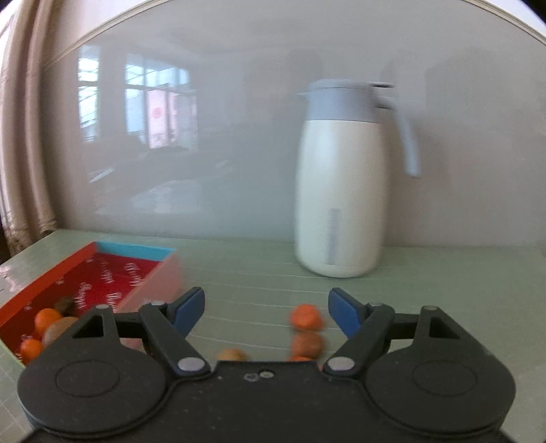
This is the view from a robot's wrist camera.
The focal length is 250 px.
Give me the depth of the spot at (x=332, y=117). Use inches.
11.1in

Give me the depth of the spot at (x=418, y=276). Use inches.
12.8in

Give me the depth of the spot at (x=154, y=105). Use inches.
17.1in

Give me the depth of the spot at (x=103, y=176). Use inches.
20.5in

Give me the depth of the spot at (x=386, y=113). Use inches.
14.0in

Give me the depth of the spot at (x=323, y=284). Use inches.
13.1in

